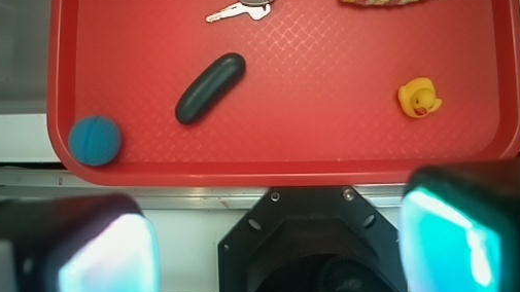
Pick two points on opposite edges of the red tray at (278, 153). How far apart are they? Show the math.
Real size ≈ 41.7 cm
Edges: (52, 15), (519, 15)
Size in the image = 519 − 52 = 467 px
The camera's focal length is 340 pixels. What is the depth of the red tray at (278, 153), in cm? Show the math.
Distance = focal length × real size ÷ size in the image = 340 × 41.7 ÷ 467 = 30.4 cm
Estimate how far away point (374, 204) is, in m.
0.287
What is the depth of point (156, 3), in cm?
29.9
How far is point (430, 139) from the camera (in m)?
0.298
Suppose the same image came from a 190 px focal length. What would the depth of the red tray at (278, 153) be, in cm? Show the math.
Distance = focal length × real size ÷ size in the image = 190 × 41.7 ÷ 467 = 17.0 cm
